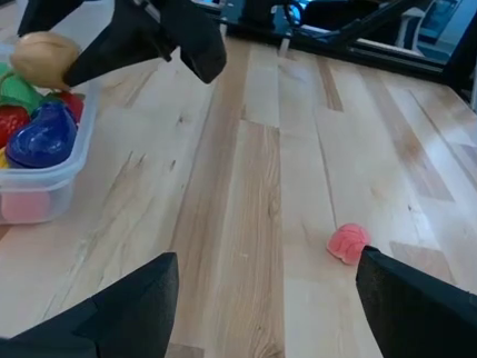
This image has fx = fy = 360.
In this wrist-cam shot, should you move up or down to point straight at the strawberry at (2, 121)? In the picture, up.
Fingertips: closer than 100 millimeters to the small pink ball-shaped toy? no
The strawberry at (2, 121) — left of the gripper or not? yes
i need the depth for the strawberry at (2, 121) It's about 217 millimeters away.
